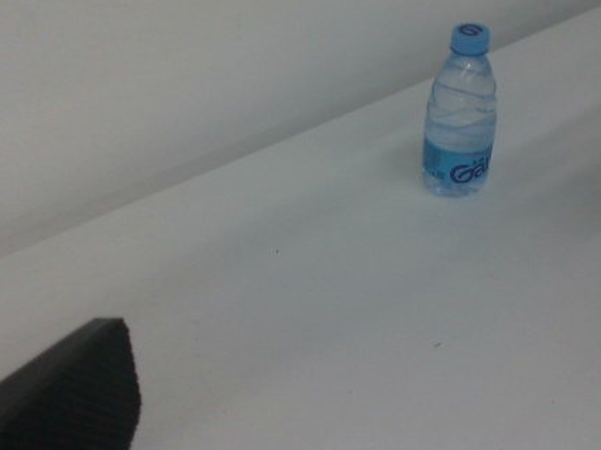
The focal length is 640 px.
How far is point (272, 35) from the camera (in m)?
0.67
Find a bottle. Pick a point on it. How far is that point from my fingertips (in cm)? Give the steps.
Where the fingertips would meet: pixel (385, 353), depth ≈ 11.9 cm
Bottle: pixel (460, 123), depth ≈ 56.3 cm
Ahead = object depth − fingertip depth = 56.3 − 11.9 = 44.4 cm
Right of the fingertips ≈ 8.0 cm
Down from the fingertips ≈ -9.6 cm
Distance = √(ahead² + right² + down²) = √(44.4² + 8.0² + (-9.6)²) = 46.1 cm
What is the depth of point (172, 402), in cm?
47.1
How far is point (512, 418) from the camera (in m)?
0.46
